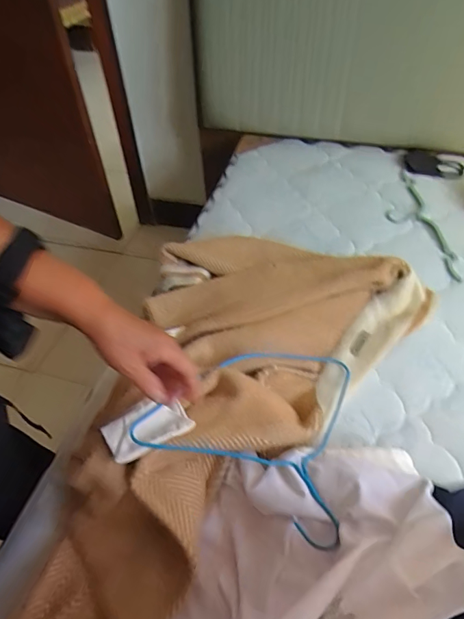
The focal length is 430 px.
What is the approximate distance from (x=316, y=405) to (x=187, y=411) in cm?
19.3

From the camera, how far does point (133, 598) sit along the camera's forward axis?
49.7cm

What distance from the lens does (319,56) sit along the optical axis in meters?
1.095

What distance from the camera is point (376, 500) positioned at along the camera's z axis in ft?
1.630

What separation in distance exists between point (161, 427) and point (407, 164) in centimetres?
97.8

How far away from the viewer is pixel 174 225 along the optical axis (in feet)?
5.518

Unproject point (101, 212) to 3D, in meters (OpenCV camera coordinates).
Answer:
(-0.433, -0.322, 1.435)

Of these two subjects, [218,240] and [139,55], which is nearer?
[218,240]

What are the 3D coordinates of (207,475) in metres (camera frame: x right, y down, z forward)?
(-0.032, 0.222, 0.568)

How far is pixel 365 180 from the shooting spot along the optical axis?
3.484 ft

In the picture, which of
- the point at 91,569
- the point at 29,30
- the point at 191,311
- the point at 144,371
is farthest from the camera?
the point at 29,30

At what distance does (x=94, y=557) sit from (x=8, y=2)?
124.3 cm

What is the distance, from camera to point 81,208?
139.7 cm

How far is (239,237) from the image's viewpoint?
0.901m

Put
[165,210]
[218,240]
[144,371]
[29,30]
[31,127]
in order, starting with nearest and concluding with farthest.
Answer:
[144,371] < [218,240] < [29,30] < [31,127] < [165,210]

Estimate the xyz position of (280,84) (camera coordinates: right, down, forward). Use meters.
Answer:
(0.133, -0.608, 1.157)

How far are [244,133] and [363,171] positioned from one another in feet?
1.190

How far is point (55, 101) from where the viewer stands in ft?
4.036

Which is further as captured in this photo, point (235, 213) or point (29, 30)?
point (29, 30)

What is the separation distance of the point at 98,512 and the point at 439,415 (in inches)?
20.61

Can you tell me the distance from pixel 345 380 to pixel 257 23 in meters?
0.917

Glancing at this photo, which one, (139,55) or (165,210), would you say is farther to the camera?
(165,210)

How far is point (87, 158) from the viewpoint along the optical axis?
135.2 cm
